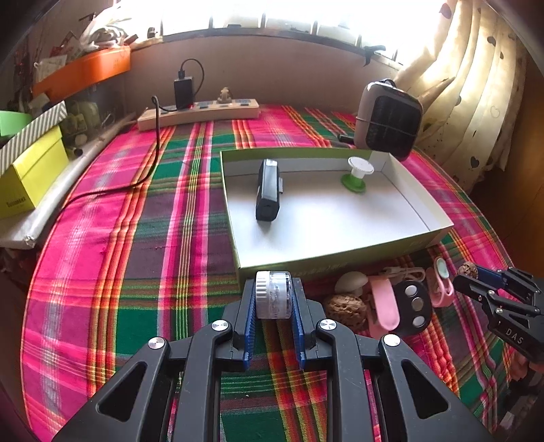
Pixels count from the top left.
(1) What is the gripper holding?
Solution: A small ribbed, silvery-white cylinder
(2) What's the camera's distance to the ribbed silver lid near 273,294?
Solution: 10.3cm
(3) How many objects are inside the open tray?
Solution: There are two objects inside the open tray.
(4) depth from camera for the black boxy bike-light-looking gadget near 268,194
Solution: 17.8cm
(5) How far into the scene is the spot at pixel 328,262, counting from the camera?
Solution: 14.1cm
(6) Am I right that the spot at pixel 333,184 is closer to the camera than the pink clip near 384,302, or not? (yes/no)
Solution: No
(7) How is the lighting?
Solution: Bright light comes in from the window at the back, which is overexposed.
